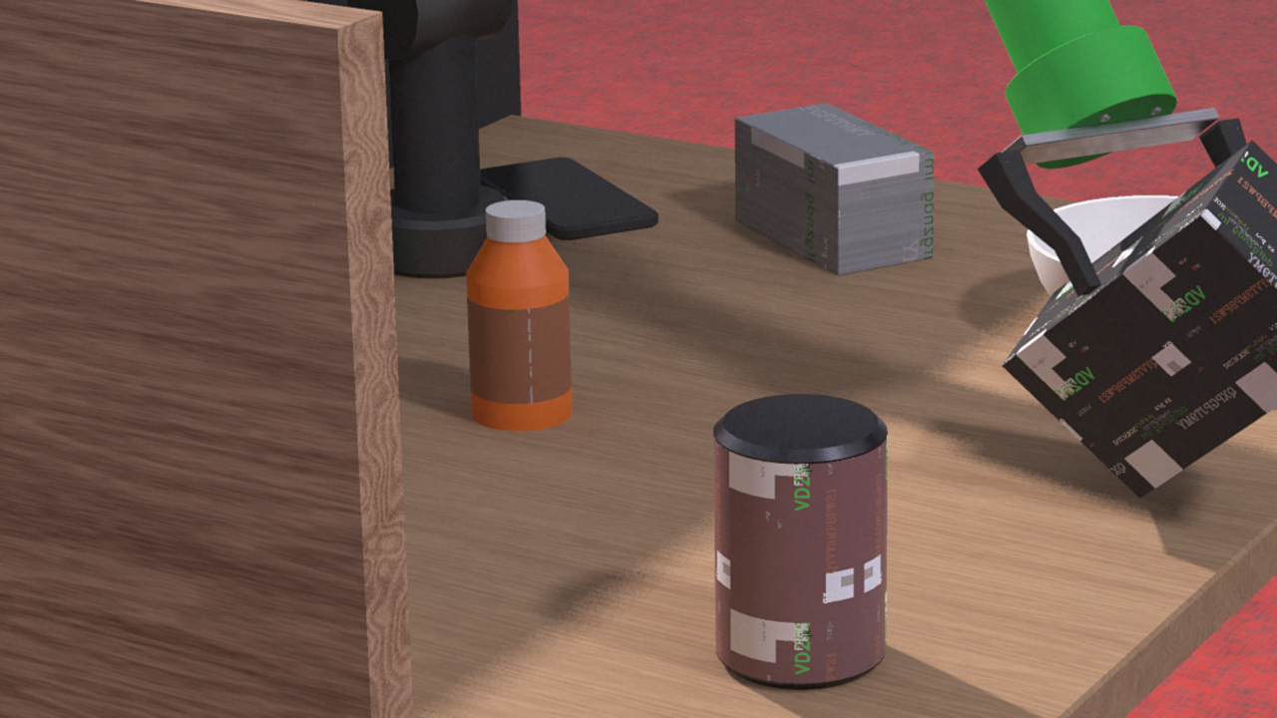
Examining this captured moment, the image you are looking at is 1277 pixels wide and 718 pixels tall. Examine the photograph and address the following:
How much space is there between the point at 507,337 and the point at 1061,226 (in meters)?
0.310

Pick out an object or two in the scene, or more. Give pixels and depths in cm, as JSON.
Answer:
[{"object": "phone", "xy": [571, 197], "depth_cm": 209.7}, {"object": "can", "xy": [800, 540], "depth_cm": 142.6}]

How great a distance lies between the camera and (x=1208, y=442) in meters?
1.592

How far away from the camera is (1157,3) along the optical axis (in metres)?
5.709

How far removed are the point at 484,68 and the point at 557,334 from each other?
22.10 inches

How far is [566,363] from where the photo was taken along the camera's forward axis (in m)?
1.751

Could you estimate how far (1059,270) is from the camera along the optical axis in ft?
5.967

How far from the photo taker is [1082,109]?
159.0 cm

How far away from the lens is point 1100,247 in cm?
191.5

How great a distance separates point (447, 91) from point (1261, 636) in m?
1.610

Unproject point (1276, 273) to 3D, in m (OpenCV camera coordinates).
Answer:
(0.284, -0.038, 1.518)

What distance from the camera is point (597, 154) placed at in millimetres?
2214

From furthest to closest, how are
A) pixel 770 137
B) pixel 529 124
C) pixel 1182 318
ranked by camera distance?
1. pixel 529 124
2. pixel 770 137
3. pixel 1182 318

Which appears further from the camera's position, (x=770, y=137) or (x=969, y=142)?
(x=969, y=142)

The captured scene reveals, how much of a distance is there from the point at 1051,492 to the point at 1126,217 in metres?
0.309

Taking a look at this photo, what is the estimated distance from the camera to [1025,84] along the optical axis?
63.34 inches

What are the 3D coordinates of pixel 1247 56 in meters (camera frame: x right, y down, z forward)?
(0.960, -0.477, 5.380)

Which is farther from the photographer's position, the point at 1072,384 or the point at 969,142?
the point at 969,142
